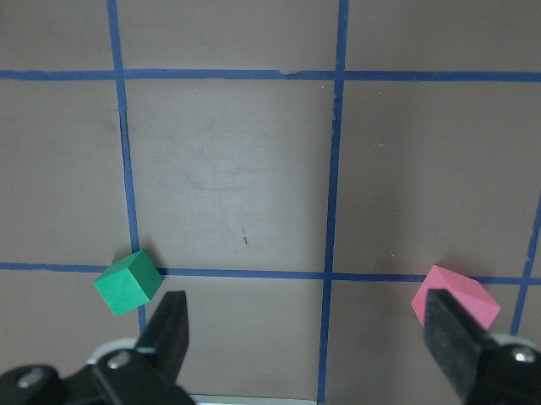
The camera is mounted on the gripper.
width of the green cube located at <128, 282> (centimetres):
6.8
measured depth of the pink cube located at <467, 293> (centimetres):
43.0
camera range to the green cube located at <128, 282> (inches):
17.5
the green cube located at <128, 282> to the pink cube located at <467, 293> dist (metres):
0.375
